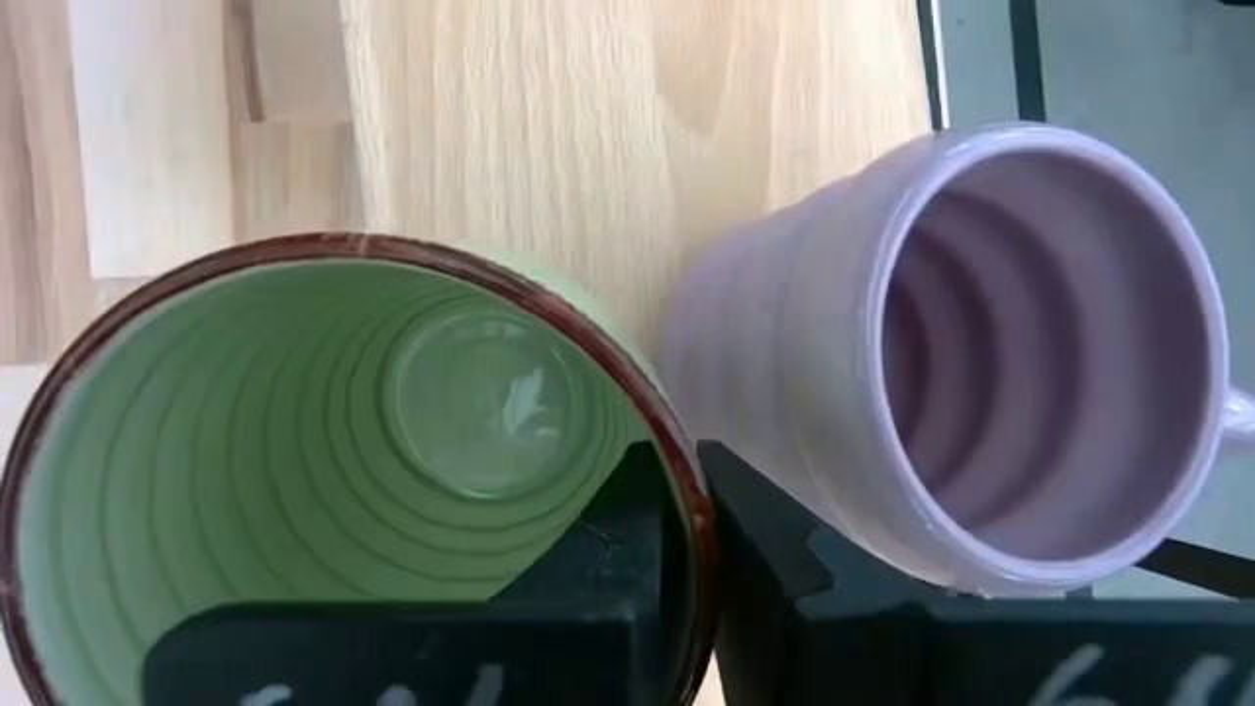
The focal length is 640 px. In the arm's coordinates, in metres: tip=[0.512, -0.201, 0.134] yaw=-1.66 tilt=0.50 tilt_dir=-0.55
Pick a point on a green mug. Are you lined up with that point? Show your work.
Green mug: at (353, 452)
Spot straight below the gripper: (598, 441)
Offset right in the image ~ -0.063 m
Offset up in the image ~ -0.001 m
Image right, in the arm's axes = (cos(yaw), sin(yaw)) = (cos(-1.66), sin(-1.66)) = (-0.089, -0.996)
Image up, in the arm's axes = (-sin(yaw), cos(yaw)) = (0.996, -0.089)
Move = offset right * image right + offset up * image up = -0.063 * (-0.089, -0.996) + (-0.001) * (0.996, -0.089) = (0.005, 0.063) m
Target = tip + move = (0.512, -0.201) + (0.005, 0.063) = (0.517, -0.138) m
Length of the move = sqrt(0.005**2 + 0.063**2) = 0.063 m
Lined up (within 0.02 m)? 0.063 >= 0.02, so no
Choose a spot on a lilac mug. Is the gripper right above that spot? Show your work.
Lilac mug: at (1020, 353)
Spot straight below the gripper: (598, 441)
Offset right in the image ~ 0.082 m
Offset up in the image ~ 0.021 m
Image right, in the arm's axes = (cos(yaw), sin(yaw)) = (cos(-1.66), sin(-1.66)) = (-0.089, -0.996)
Image up, in the arm's axes = (-sin(yaw), cos(yaw)) = (0.996, -0.089)
Move = offset right * image right + offset up * image up = 0.082 * (-0.089, -0.996) + 0.021 * (0.996, -0.089) = (0.014, -0.084) m
Target = tip + move = (0.512, -0.201) + (0.014, -0.084) = (0.526, -0.285) m
Length of the move = sqrt(0.014**2 + (-0.084)**2) = 0.085 m
Lined up (within 0.02 m)? 0.085 >= 0.02, so no
